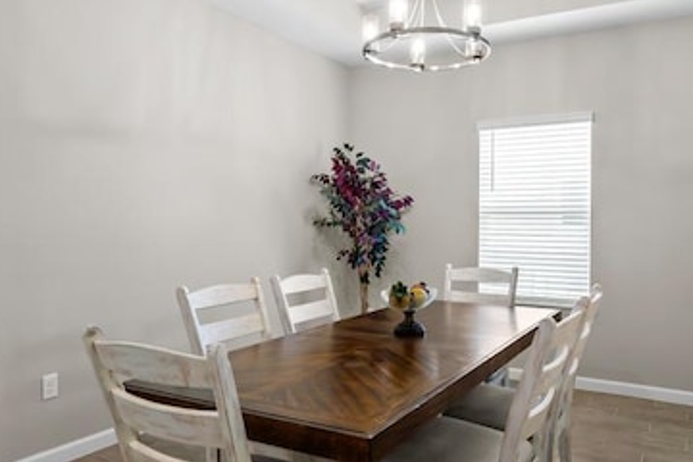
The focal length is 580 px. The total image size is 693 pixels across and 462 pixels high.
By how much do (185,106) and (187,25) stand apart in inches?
20.2

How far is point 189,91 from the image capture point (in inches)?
149

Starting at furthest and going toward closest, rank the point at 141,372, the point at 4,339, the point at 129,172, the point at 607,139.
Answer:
the point at 607,139
the point at 129,172
the point at 4,339
the point at 141,372

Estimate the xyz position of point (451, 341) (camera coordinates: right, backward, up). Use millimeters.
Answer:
(412, -2246, -429)

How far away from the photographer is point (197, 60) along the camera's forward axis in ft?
12.6

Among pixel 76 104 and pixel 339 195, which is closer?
pixel 76 104

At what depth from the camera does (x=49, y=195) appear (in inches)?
120

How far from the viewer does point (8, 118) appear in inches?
113

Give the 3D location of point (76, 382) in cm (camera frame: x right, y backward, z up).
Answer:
(-141, -318, -79)

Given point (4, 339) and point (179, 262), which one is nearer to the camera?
point (4, 339)

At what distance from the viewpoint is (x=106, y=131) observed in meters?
3.31

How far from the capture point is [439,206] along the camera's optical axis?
483cm

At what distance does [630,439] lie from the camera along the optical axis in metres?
3.18

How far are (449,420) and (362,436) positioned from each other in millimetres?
939

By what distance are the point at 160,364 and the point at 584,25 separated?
12.6ft

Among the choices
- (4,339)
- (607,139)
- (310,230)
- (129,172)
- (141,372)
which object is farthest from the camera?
(310,230)

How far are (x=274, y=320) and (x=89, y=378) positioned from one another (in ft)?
5.51

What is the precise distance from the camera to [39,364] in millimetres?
3016

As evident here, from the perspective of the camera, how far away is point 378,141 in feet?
16.8

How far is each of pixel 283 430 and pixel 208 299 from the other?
1092mm

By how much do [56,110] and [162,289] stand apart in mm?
1170

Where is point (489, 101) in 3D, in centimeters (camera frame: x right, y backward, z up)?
(114, -454, 103)

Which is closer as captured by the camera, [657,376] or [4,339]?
[4,339]
